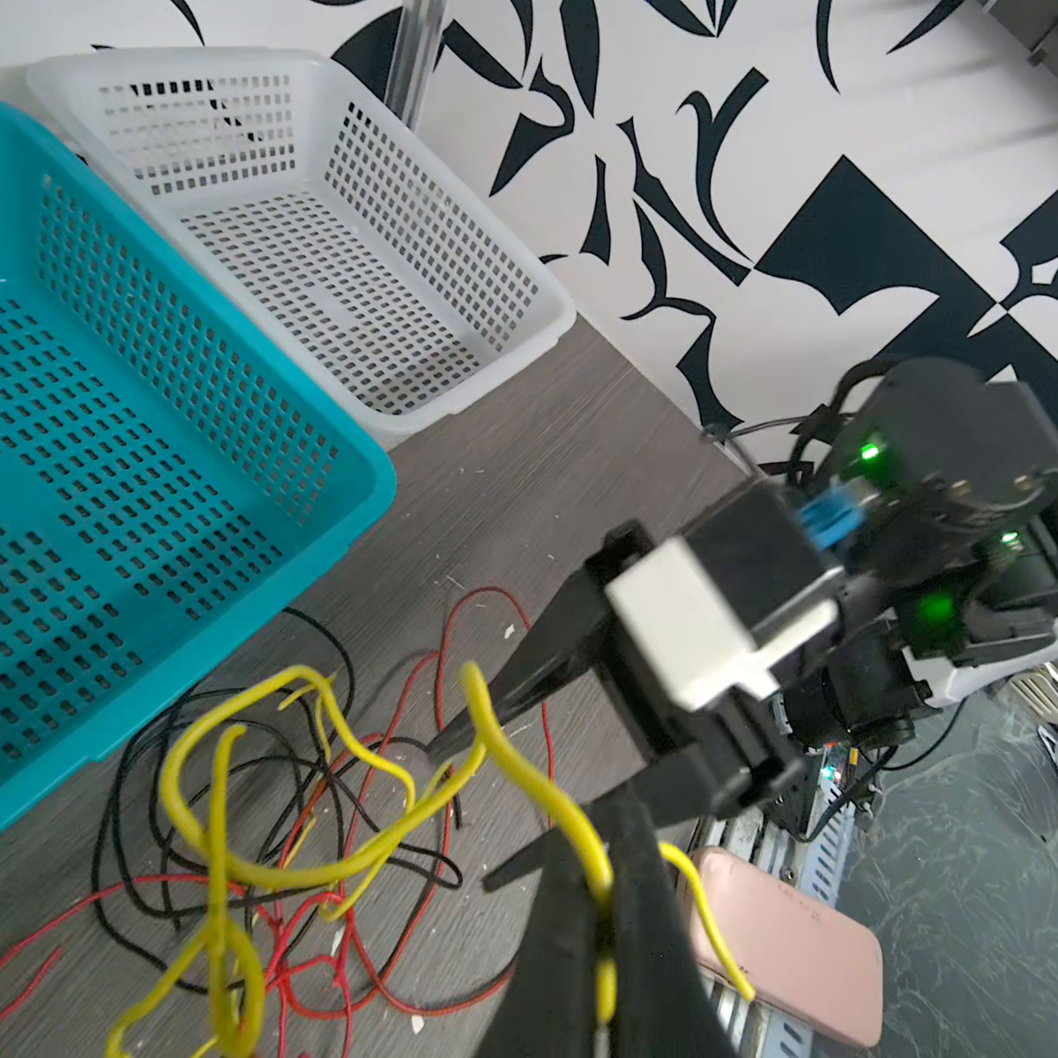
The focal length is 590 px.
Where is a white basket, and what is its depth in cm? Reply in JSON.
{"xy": [255, 152], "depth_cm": 55.0}
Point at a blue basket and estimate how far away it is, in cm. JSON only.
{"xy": [49, 479], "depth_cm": 36.9}
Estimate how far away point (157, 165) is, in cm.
48.5
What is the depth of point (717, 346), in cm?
75.4
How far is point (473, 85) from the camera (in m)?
0.725
